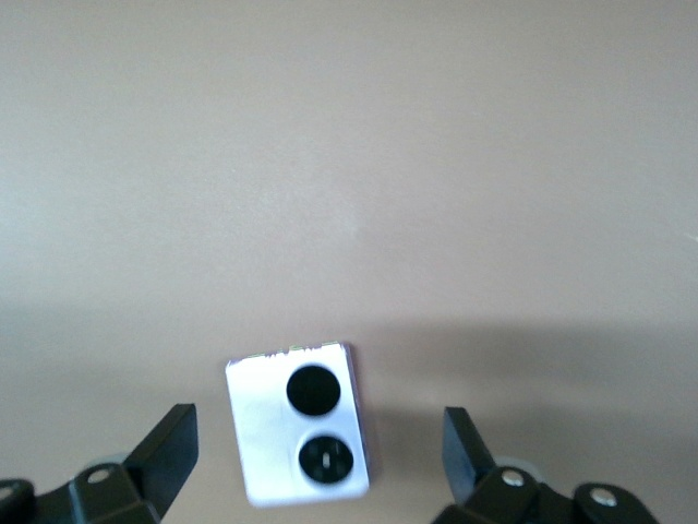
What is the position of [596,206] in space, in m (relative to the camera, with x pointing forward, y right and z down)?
(0.237, 0.138, -0.032)

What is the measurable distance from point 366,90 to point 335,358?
162mm

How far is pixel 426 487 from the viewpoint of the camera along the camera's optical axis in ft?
0.81

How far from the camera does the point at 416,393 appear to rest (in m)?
0.25

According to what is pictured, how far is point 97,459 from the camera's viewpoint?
0.28m

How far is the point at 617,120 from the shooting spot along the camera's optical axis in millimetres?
236

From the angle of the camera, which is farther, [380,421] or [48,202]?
[48,202]

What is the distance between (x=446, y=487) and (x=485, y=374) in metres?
0.07

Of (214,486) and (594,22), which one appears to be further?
(214,486)

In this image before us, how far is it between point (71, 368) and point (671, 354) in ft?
1.22

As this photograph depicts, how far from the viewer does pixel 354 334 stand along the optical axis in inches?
10.08

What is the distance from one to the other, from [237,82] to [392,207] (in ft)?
0.43

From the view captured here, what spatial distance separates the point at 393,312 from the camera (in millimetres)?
253

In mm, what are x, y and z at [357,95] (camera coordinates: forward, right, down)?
(259, 3, -103)

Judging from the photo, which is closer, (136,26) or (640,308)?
(640,308)

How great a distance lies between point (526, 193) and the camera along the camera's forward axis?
243mm

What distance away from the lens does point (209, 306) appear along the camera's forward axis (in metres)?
0.27

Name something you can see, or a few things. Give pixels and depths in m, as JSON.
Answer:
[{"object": "pale phone", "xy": [300, 425], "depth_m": 0.237}]
